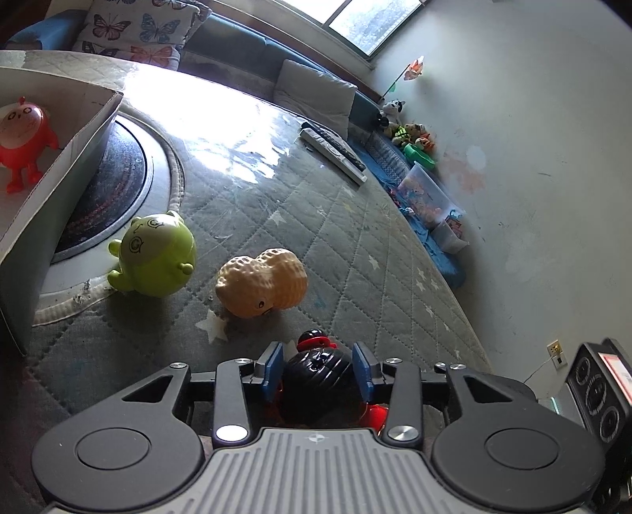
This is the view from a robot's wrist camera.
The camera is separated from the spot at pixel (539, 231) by 148.1 cm.
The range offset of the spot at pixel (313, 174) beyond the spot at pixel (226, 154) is 11.5 cm.
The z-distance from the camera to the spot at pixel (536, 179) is 146.5 cm.
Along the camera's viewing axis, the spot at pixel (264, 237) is 27.4 cm out.
